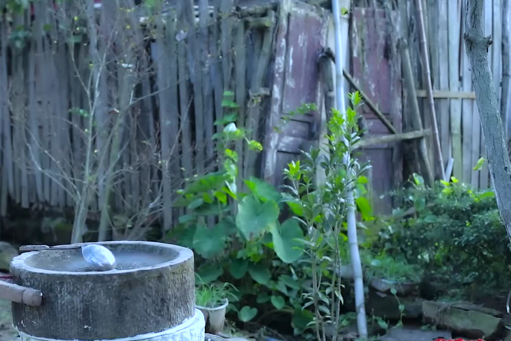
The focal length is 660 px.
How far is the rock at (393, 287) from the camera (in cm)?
491.8
